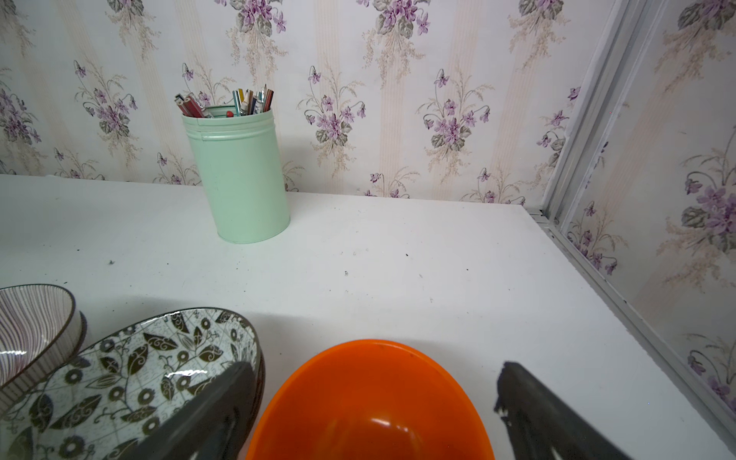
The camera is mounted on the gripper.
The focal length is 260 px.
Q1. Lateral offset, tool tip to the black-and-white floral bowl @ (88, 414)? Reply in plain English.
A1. Laterally, the black-and-white floral bowl @ (88, 414) lies away from the gripper tips by 163 mm to the left.

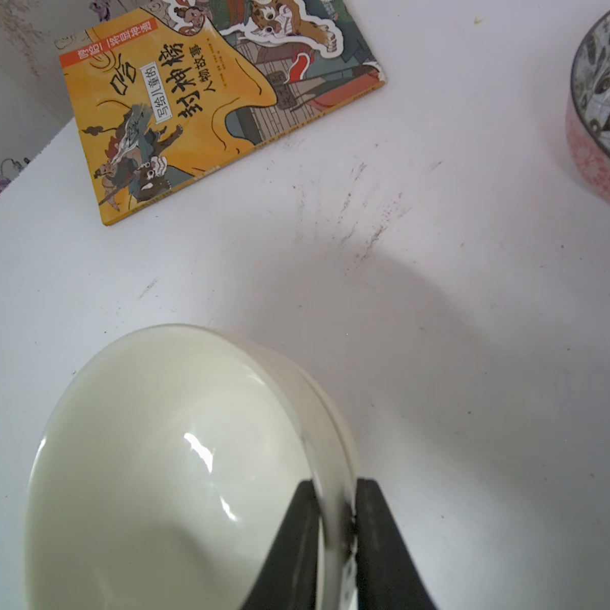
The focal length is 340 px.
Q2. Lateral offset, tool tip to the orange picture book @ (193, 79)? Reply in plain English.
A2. Laterally, the orange picture book @ (193, 79) lies away from the gripper tips by 111 mm to the left.

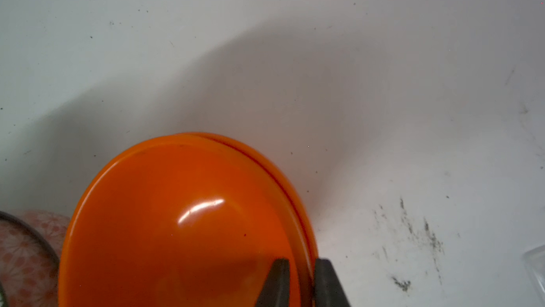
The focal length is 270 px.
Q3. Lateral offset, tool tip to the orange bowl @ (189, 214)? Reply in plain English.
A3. Laterally, the orange bowl @ (189, 214) lies away from the gripper tips by 54 mm to the left.

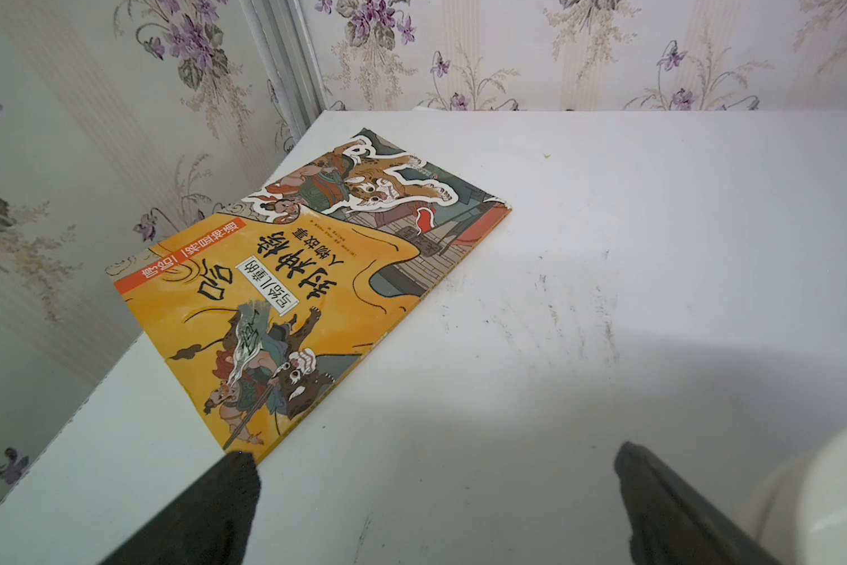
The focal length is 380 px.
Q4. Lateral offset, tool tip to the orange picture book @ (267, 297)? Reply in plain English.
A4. Laterally, the orange picture book @ (267, 297) lies away from the gripper tips by 110 mm to the left.

